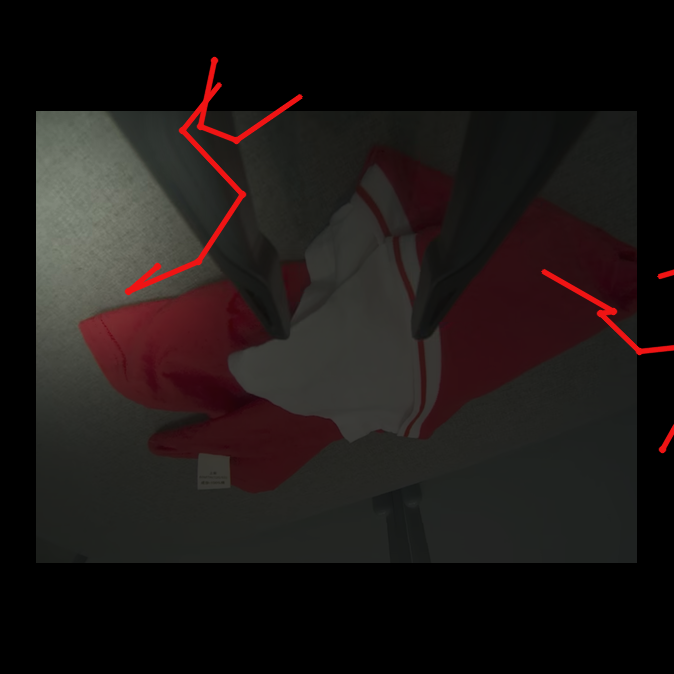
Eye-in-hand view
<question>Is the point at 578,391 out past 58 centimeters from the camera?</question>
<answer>no</answer>
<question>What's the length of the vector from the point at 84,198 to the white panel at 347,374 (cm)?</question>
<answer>18.2 centimeters</answer>
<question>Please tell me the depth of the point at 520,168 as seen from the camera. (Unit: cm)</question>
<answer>5.5 centimeters</answer>
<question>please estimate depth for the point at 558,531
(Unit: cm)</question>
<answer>42.4 centimeters</answer>
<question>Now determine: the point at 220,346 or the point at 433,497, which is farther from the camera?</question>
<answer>the point at 433,497</answer>
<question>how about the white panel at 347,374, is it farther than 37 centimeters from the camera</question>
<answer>no</answer>
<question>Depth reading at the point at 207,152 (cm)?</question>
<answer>5.9 centimeters</answer>
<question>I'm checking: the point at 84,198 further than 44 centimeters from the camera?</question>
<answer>no</answer>
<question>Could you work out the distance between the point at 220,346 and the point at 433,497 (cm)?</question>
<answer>55.6 centimeters</answer>
